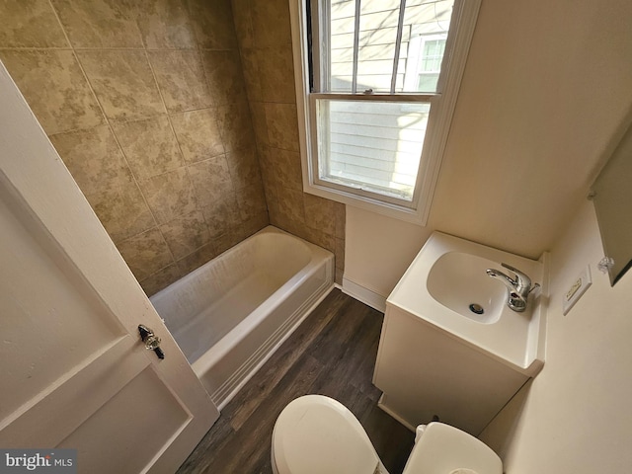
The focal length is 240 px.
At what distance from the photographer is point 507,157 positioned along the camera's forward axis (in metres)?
0.94

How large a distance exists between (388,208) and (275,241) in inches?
42.5

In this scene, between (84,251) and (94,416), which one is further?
(94,416)

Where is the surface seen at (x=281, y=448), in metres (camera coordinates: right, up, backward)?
(-0.12, -0.73, -0.82)

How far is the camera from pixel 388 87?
1105 mm

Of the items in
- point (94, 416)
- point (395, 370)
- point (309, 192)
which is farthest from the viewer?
point (309, 192)

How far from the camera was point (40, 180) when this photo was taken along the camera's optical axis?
0.48 m

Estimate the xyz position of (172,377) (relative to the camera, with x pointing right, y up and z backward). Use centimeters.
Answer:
(-55, -53, -91)

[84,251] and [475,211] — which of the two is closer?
[84,251]

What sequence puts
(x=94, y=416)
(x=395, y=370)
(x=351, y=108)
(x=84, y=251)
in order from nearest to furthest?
(x=84, y=251)
(x=94, y=416)
(x=395, y=370)
(x=351, y=108)

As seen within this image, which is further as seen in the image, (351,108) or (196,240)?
(196,240)

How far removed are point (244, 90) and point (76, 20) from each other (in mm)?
796

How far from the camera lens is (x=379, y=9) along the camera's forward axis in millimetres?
1007

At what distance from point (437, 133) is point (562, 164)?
43cm

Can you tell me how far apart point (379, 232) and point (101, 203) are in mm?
1506

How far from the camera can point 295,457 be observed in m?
0.81

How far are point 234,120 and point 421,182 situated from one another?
1.24 m

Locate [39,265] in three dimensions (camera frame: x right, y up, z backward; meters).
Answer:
(-0.60, -0.06, -0.52)

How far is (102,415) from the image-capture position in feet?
2.45

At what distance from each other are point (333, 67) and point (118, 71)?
1014 mm

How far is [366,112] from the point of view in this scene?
1226 mm

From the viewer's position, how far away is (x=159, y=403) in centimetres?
91

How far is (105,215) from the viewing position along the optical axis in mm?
1237
